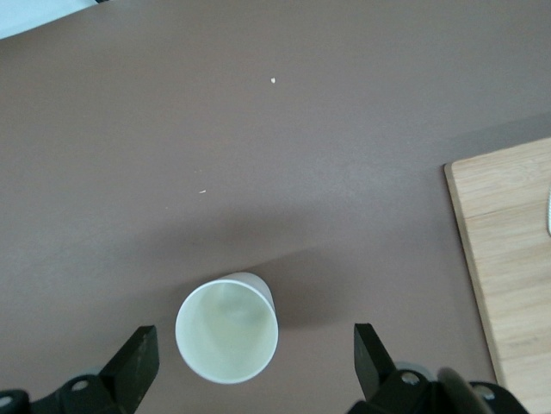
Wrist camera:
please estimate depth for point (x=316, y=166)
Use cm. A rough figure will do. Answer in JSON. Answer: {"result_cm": 32}
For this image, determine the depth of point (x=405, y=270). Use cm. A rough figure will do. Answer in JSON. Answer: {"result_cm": 31}
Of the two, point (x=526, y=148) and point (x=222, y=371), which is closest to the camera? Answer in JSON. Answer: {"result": "point (x=222, y=371)"}
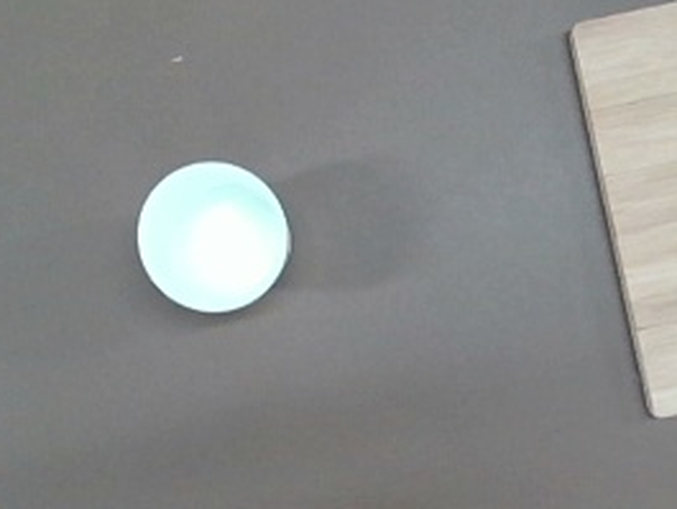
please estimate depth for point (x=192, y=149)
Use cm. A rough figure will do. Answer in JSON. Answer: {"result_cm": 61}
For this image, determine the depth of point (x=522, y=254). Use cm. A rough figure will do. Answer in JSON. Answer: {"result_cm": 59}
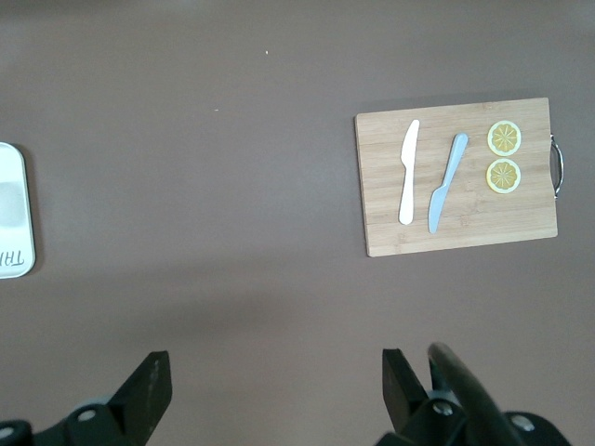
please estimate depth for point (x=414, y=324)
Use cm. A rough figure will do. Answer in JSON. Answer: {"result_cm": 62}
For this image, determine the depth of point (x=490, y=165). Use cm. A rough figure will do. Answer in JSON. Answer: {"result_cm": 60}
